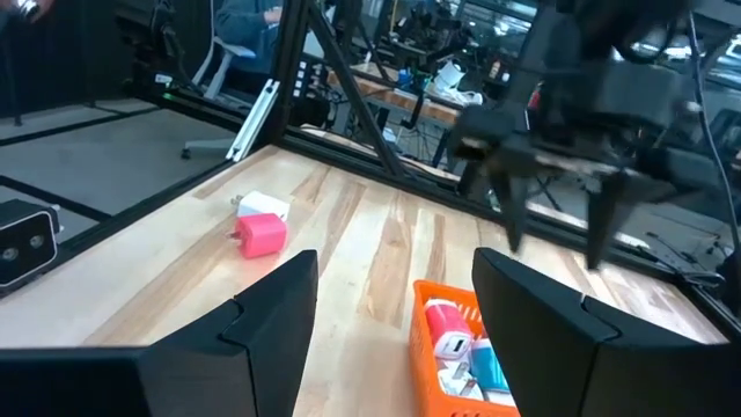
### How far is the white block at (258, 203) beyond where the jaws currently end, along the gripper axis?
30.0 centimeters.

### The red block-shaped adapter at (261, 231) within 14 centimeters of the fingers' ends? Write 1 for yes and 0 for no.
0

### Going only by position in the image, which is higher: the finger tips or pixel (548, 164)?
Pixel (548, 164).

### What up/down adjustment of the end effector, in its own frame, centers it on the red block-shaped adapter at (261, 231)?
Down 9.6 centimeters.

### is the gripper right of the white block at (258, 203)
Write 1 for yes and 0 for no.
1

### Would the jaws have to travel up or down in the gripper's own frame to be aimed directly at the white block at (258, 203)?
Down.

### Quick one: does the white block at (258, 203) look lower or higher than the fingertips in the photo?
Higher.

